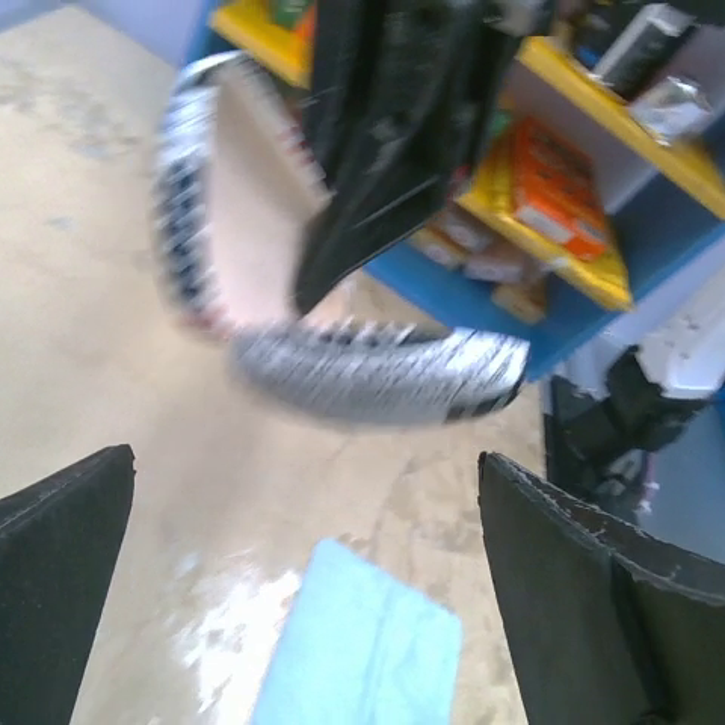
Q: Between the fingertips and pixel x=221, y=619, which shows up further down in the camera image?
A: Pixel x=221, y=619.
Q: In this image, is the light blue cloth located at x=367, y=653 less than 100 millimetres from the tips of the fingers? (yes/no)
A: No.
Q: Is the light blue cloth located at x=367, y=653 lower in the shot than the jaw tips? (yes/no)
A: Yes.
